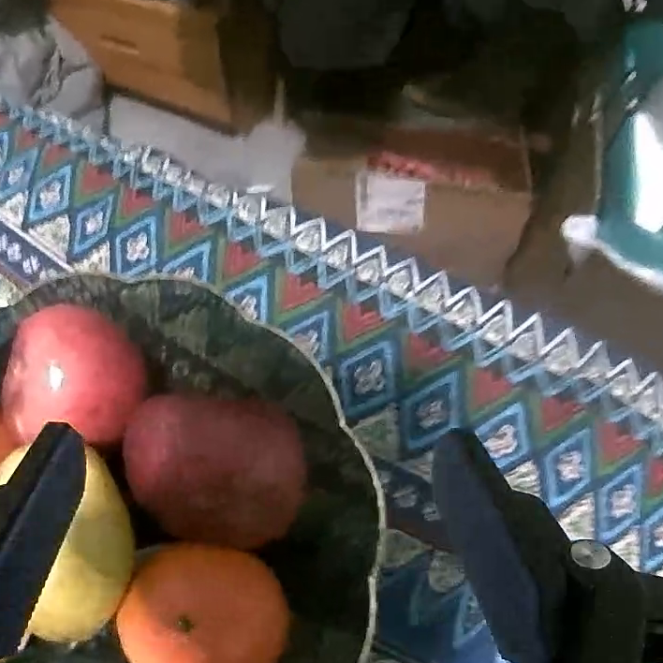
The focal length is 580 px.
(1) If the camera stays put, does the darker red apple near (215,470) need to go right or left to end up horizontally centred?
Solution: right
(2) Quick check: is the darker red apple near (215,470) less than 3 centimetres wide? (Y/N)
Solution: N
